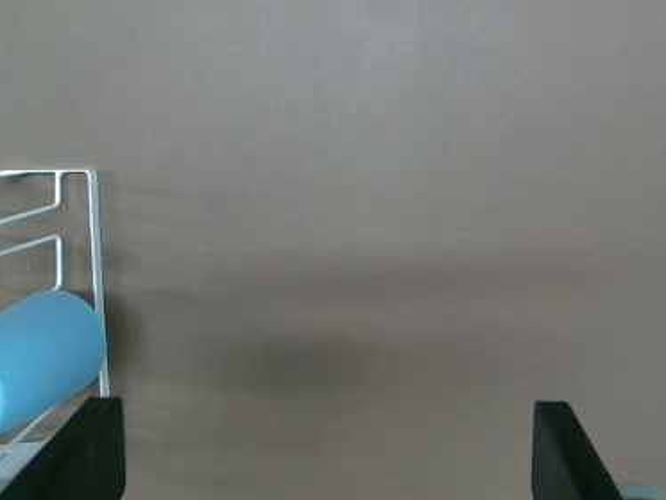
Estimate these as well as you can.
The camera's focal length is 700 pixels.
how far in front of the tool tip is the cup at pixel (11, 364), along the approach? 0.254 m.
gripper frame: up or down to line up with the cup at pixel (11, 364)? It's down.
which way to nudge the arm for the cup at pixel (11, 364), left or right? My answer: left.
